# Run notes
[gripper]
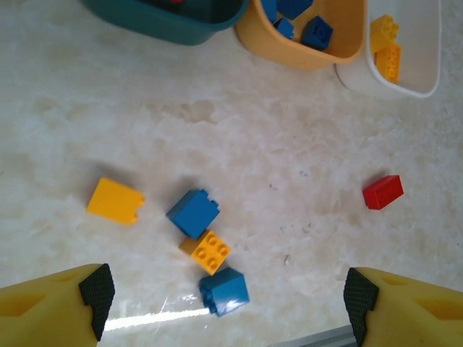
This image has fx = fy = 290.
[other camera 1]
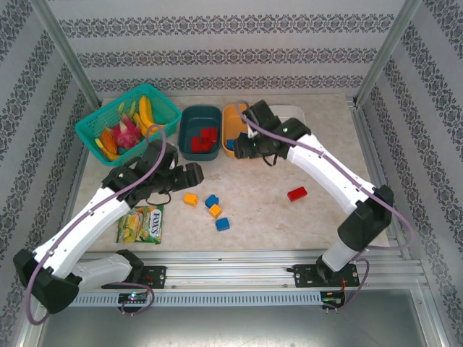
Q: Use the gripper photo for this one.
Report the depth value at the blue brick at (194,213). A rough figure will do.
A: 278 millimetres
